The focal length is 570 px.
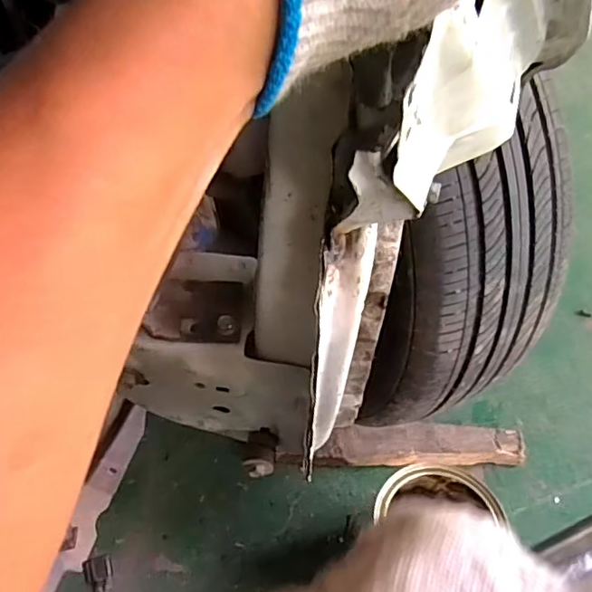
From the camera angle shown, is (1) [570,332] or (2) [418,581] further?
(1) [570,332]

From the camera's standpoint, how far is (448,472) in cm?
72.4

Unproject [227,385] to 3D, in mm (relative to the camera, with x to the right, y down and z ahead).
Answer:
(-44, 57, 363)

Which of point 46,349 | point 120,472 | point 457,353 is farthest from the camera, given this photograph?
point 120,472

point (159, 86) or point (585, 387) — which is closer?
point (159, 86)

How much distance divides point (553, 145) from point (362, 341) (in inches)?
12.28

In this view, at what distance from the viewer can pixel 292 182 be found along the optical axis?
31.7cm

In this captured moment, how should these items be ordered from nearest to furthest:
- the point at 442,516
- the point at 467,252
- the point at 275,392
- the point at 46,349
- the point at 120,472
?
the point at 46,349
the point at 442,516
the point at 275,392
the point at 467,252
the point at 120,472

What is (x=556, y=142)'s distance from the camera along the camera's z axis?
0.55m

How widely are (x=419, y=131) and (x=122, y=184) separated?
0.569 ft

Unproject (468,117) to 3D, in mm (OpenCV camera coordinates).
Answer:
(79, -82, 260)

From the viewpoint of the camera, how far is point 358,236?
0.32 metres

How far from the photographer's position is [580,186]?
4.802ft

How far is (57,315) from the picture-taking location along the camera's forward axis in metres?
0.10

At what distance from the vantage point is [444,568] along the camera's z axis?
183mm

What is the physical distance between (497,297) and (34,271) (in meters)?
0.54

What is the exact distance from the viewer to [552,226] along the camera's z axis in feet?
1.87

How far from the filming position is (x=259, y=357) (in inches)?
13.88

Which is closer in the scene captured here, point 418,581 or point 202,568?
point 418,581

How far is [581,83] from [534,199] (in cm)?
146.3

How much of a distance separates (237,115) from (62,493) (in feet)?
0.30

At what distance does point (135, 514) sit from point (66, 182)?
0.84 metres

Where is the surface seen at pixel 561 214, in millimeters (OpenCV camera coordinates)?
(268, -82, 571)
